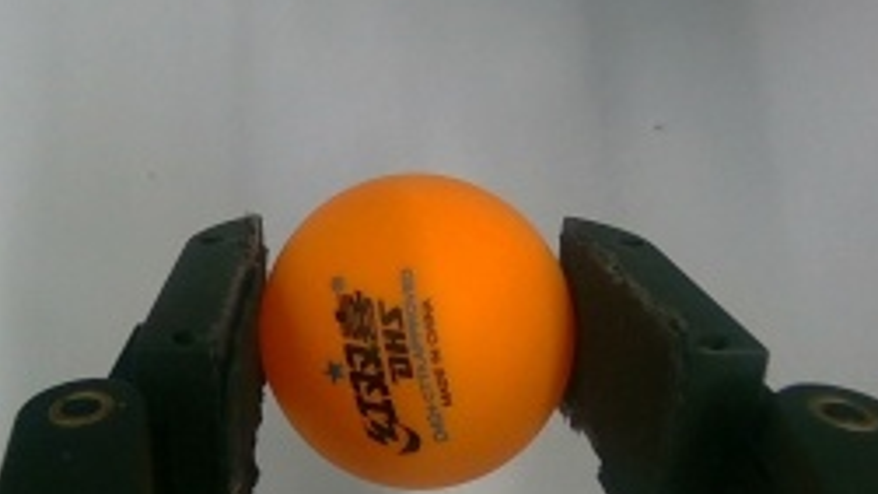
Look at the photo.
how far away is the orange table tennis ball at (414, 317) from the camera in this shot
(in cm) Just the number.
7.4
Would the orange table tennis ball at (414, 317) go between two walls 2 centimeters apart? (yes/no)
No
